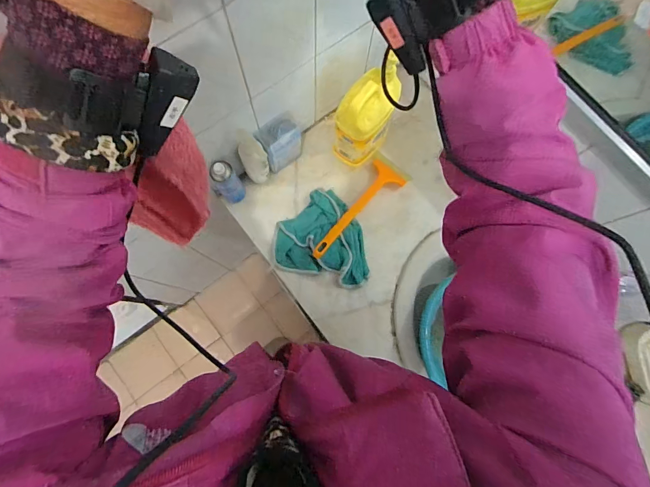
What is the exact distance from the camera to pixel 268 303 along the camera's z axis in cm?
146.9

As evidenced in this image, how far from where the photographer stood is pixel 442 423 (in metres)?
0.19

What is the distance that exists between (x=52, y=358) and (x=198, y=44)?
17.28 inches

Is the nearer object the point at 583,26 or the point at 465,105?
the point at 465,105

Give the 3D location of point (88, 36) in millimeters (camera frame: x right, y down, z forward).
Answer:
(-121, -106, 186)

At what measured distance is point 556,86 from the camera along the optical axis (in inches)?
10.41

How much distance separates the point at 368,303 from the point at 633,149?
54.7 centimetres

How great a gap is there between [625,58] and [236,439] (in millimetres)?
1254

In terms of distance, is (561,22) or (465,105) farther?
(561,22)

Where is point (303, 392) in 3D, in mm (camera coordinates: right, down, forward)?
(-17, 122, 295)

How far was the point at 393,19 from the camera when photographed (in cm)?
29.8

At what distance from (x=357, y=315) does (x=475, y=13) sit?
645 mm

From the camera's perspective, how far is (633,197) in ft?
2.16

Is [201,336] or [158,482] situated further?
[201,336]

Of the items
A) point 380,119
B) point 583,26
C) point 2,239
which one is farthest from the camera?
point 583,26

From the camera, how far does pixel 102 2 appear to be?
18.4 centimetres

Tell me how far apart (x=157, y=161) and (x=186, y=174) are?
0.156 ft

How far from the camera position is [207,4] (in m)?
0.45

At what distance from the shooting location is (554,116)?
270 millimetres

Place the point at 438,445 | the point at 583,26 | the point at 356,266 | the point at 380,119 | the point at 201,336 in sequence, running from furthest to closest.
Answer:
the point at 201,336
the point at 583,26
the point at 356,266
the point at 380,119
the point at 438,445

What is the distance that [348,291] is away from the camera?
81.4 cm

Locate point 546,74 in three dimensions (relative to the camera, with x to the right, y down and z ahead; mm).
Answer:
(161, -123, 262)

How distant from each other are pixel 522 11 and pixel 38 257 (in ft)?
3.29
